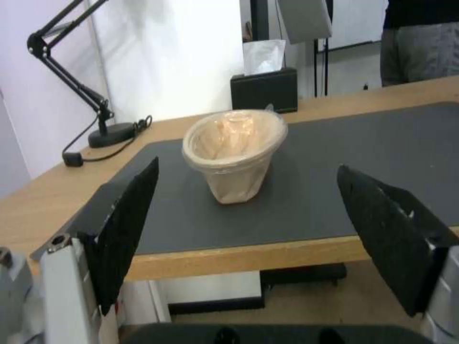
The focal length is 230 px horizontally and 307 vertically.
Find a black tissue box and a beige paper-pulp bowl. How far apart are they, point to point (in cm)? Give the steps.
Black tissue box: at (257, 91), depth ≈ 68.7 cm
Beige paper-pulp bowl: at (230, 146), depth ≈ 41.3 cm
Difference across the image ≈ 16.7 cm
Depth difference = 68.7 - 41.3 = 27.4 cm
Distance = √(difference across the image² + depth difference²) = √(16.7² + 27.4²) = 32.1 cm
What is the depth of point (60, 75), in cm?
66.5
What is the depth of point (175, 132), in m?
0.696
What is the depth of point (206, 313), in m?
1.291
